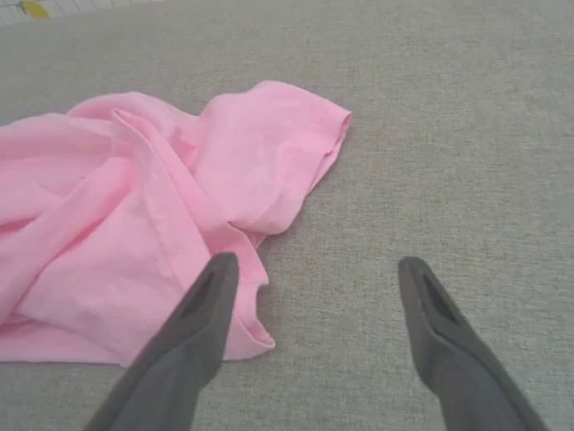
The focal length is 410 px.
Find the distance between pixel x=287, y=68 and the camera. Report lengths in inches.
11.5 inches
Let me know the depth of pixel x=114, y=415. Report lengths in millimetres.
62 millimetres
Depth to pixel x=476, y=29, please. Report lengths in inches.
11.0 inches
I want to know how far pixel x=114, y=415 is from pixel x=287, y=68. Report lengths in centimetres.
26.8 centimetres
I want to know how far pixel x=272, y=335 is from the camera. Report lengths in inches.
7.5 inches
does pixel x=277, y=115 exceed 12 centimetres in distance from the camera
yes
